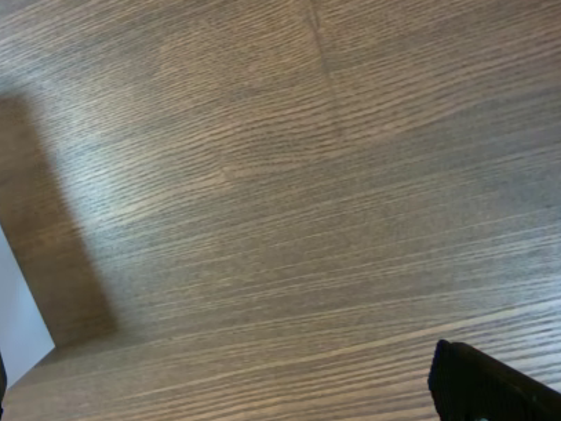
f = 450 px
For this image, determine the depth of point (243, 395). Roughly 30.6cm from the viewpoint.
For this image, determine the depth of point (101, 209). Roughly 28.7cm from the viewpoint.
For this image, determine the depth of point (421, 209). Roughly 27.6cm from the viewpoint.
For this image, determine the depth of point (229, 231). Roughly 28.5cm from the viewpoint.
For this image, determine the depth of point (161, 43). Roughly 26.5cm from the viewpoint.
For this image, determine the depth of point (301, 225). Roughly 28.2cm from the viewpoint.
